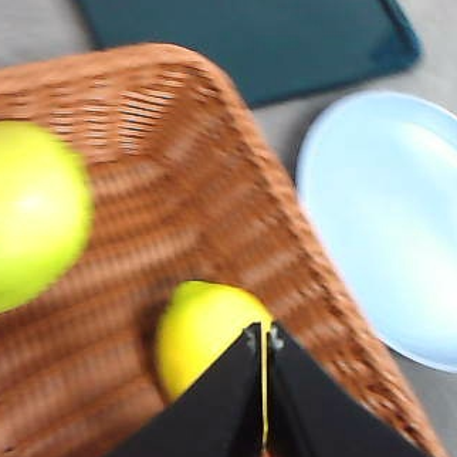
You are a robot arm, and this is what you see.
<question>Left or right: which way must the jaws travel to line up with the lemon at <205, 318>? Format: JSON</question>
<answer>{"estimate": "left"}</answer>
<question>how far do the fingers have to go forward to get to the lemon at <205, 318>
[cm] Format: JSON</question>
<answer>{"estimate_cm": 13.9}</answer>
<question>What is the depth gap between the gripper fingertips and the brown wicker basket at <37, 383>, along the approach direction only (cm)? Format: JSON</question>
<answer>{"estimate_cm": 13.0}</answer>
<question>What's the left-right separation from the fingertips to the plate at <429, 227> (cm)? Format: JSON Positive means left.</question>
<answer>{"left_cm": -11.7}</answer>
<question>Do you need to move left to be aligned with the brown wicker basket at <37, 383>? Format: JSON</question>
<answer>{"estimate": true}</answer>
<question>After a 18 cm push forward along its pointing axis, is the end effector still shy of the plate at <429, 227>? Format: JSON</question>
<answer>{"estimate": true}</answer>
